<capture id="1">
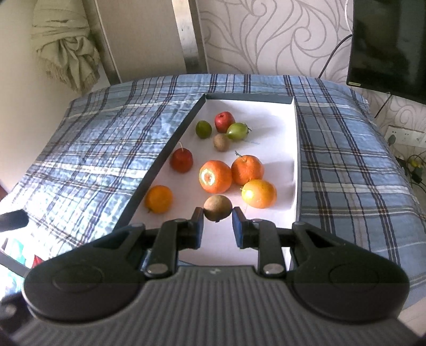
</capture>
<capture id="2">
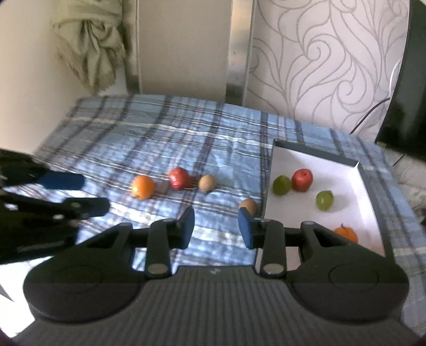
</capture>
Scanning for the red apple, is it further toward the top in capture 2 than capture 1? no
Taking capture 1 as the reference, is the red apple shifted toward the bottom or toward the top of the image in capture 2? toward the bottom
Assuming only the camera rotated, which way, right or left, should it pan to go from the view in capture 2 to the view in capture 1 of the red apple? right
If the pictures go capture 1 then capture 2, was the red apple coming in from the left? yes
